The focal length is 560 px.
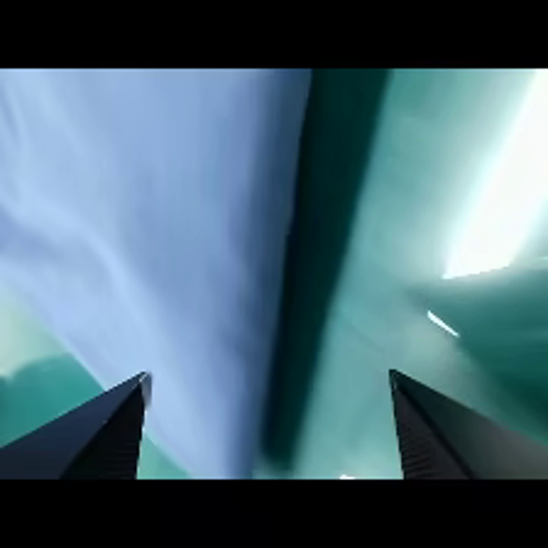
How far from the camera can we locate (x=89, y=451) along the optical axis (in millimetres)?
124

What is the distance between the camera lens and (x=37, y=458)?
11.2 cm

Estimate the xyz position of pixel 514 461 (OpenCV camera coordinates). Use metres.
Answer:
(0.053, 0.030, 0.108)

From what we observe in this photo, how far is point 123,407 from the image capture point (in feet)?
0.47

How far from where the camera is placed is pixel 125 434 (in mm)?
148

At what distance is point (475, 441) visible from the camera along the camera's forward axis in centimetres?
11.7

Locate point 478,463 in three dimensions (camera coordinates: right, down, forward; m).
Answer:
(0.048, 0.032, 0.111)

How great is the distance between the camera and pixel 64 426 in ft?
0.42

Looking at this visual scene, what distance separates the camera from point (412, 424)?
145 mm

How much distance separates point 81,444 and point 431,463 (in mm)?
81

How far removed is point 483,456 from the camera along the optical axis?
112 millimetres

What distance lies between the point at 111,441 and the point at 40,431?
0.02 meters

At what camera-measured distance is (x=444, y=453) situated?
0.13 meters

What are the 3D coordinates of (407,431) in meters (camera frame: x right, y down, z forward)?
(0.045, 0.034, 0.149)
